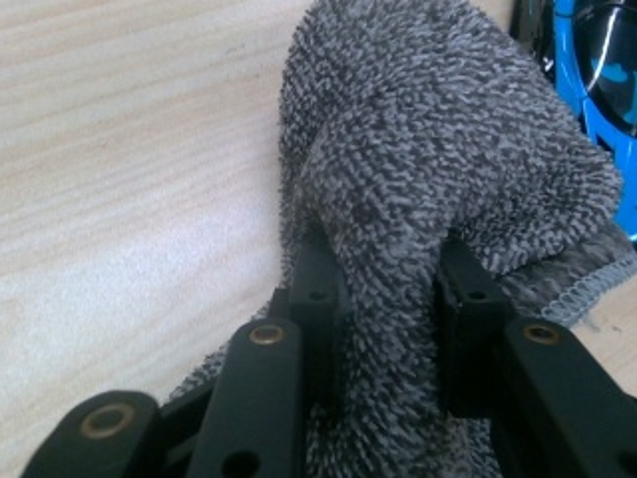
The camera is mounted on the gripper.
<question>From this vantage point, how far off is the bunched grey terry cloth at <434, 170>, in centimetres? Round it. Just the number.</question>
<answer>7</answer>
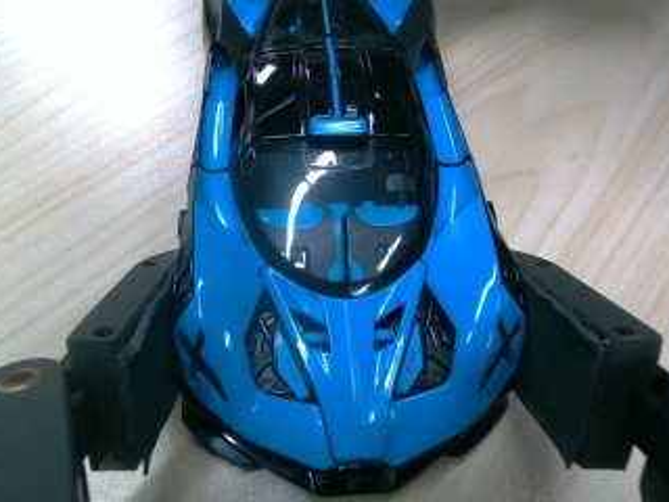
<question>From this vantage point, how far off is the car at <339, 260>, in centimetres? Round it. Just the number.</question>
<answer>8</answer>
